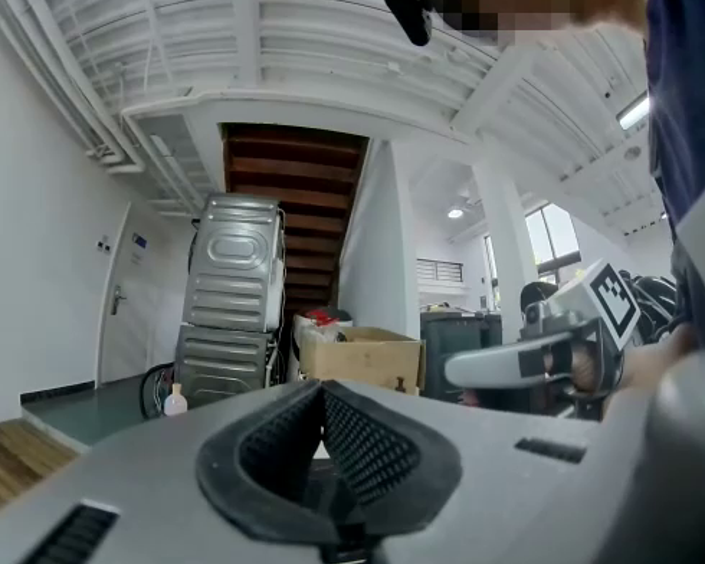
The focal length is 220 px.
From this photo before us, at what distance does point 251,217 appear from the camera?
1.194 m

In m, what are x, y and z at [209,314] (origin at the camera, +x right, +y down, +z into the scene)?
(-0.777, 0.184, 1.024)

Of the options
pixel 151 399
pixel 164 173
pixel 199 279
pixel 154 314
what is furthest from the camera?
pixel 154 314

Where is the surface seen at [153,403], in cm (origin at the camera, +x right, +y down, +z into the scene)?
(-167.7, 109.0, 126.4)

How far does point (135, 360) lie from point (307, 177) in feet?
10.255

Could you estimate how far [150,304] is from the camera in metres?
2.229

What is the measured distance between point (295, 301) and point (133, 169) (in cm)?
254.0

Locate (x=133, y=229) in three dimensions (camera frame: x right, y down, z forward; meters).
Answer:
(-2.577, -0.624, 1.761)

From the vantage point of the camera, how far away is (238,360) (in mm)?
1027

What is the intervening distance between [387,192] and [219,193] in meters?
1.241

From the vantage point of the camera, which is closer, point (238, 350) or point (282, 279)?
point (238, 350)

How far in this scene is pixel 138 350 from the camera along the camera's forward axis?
198.2 cm

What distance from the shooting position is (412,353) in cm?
101.9

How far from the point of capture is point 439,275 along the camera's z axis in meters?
4.424

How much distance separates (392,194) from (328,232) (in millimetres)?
950

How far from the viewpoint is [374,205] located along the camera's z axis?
1923 millimetres

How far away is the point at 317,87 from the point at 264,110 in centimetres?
42.5

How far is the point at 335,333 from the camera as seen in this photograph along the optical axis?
117.5cm

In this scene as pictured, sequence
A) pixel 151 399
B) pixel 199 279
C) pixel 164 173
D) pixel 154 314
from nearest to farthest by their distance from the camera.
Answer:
pixel 199 279, pixel 151 399, pixel 164 173, pixel 154 314

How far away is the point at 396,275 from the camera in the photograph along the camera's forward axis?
145.8 centimetres

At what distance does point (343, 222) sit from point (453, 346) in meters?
1.604

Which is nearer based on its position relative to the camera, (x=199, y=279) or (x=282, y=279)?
(x=199, y=279)

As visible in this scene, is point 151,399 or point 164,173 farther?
point 164,173
